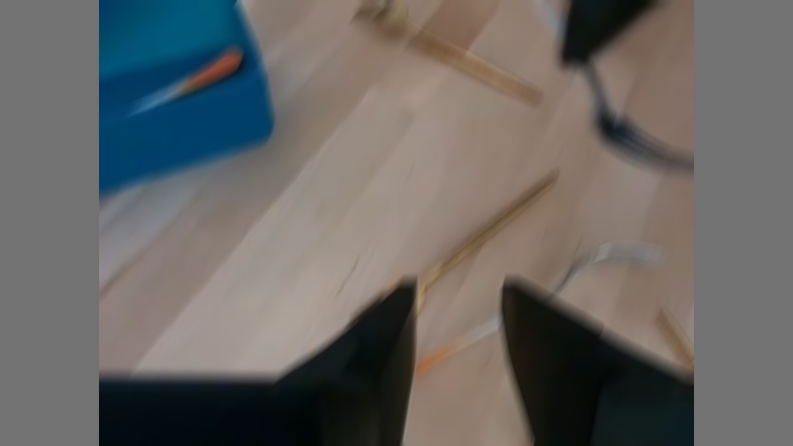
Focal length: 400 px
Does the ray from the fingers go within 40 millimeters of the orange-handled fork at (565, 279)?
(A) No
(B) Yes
A
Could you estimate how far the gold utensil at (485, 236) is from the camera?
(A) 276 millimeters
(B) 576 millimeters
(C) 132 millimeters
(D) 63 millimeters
A
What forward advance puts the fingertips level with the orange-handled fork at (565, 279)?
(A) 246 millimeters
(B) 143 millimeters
B
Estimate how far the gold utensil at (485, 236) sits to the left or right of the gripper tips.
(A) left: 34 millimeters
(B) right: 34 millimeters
B
